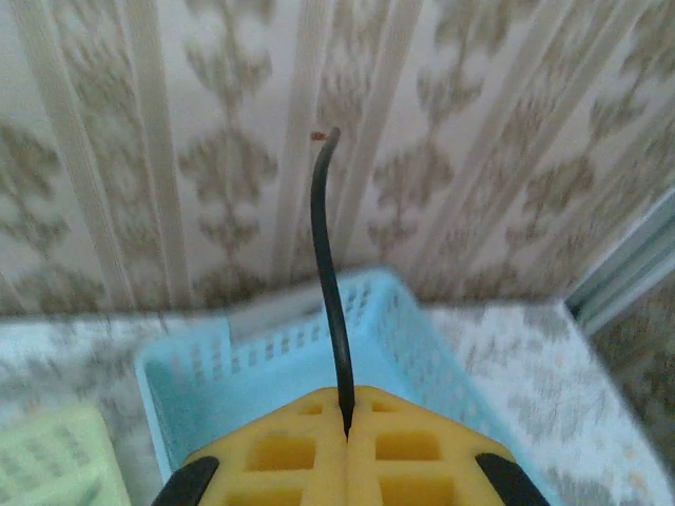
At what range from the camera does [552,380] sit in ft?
1.365

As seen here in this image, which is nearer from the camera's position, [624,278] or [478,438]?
[478,438]

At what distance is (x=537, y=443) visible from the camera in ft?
1.209

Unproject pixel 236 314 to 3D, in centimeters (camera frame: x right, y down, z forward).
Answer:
(-7.6, 4.5, 30.1)

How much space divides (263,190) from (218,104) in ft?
0.243

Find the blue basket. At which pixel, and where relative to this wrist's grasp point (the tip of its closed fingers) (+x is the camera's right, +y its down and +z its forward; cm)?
[190,364], offset (-11.1, 4.6, 20.6)

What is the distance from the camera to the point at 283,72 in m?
0.246

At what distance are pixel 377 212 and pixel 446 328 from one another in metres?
0.164

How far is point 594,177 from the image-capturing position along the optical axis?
362 millimetres

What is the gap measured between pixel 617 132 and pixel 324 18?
0.829 feet

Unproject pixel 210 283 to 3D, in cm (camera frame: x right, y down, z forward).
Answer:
(-12.0, 2.8, 38.0)

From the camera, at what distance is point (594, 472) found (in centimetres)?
36.0

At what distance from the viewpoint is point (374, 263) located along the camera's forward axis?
40.1cm

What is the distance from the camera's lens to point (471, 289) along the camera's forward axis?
0.467 m

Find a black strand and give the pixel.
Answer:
[326, 253]

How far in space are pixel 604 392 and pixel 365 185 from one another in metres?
0.333

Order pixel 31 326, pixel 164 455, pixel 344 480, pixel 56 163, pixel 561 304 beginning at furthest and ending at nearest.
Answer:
1. pixel 561 304
2. pixel 31 326
3. pixel 56 163
4. pixel 164 455
5. pixel 344 480

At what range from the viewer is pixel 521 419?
1.250 feet

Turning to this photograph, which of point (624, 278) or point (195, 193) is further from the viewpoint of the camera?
point (624, 278)
